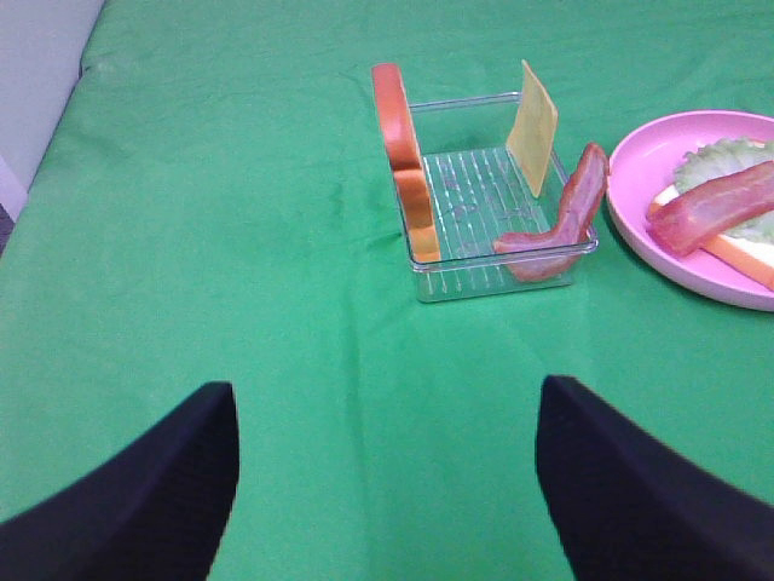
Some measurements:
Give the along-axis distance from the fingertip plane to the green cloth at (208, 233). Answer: 38.1cm.
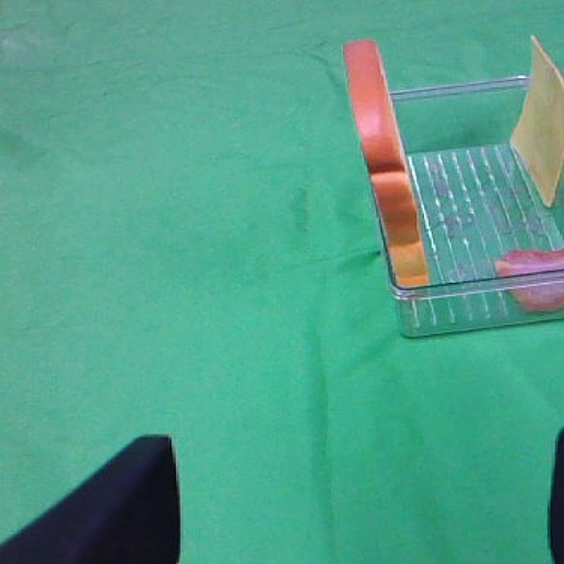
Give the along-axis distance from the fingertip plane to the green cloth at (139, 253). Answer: 37.9cm.
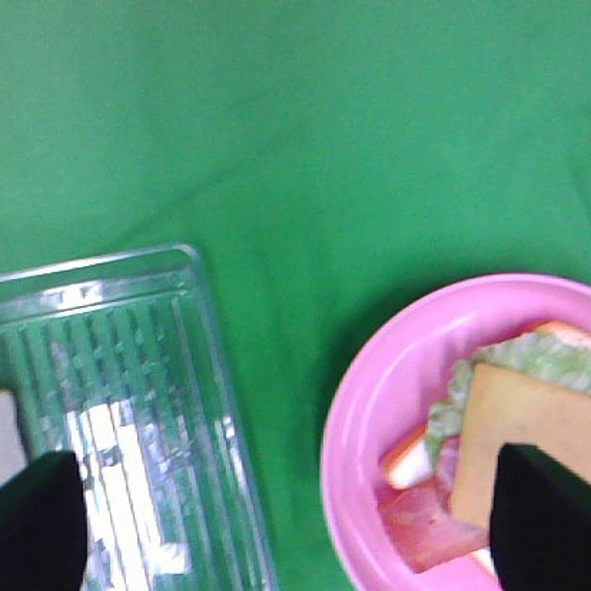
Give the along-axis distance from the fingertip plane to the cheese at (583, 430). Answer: 21.3cm.
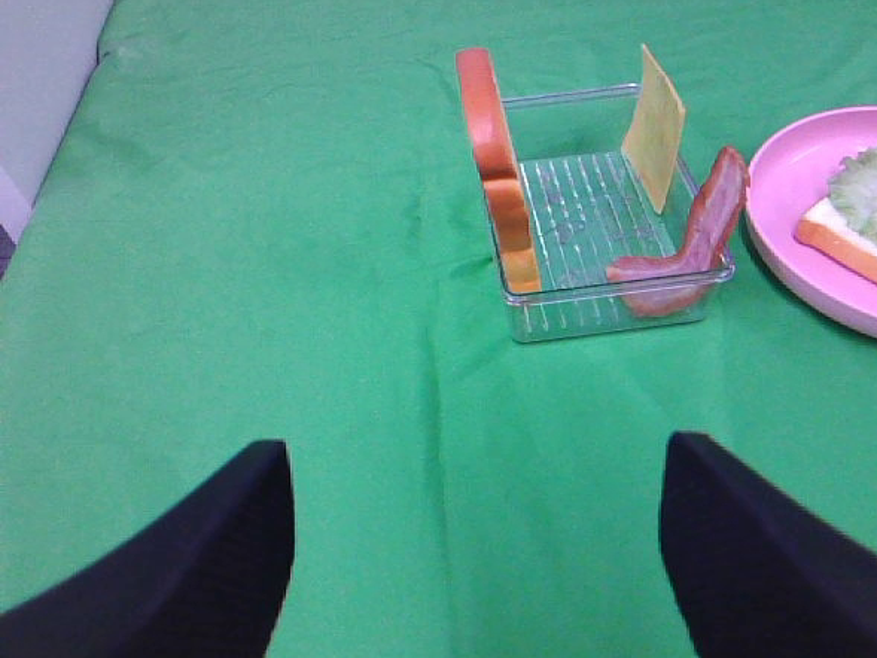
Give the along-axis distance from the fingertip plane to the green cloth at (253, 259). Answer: 37.8cm.
